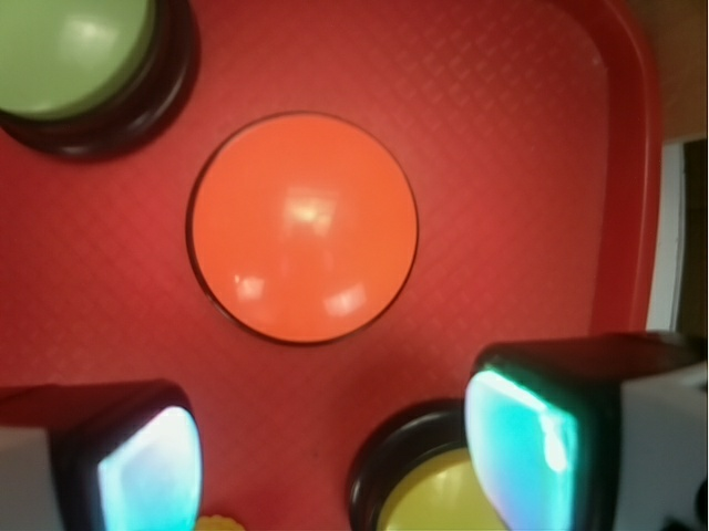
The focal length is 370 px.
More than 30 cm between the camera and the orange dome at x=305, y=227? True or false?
false

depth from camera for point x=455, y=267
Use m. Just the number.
0.161

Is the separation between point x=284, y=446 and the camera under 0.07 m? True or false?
false

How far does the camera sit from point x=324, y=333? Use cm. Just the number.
12.2

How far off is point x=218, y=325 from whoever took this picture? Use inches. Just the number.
6.0

